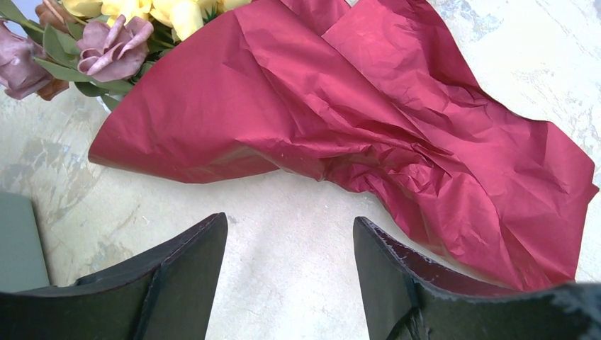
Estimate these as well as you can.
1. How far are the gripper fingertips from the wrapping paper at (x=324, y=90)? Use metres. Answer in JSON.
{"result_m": 0.104}
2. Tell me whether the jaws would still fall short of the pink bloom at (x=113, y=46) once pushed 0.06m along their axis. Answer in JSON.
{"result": true}
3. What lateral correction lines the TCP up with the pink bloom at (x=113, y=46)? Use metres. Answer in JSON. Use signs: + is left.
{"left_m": 0.123}
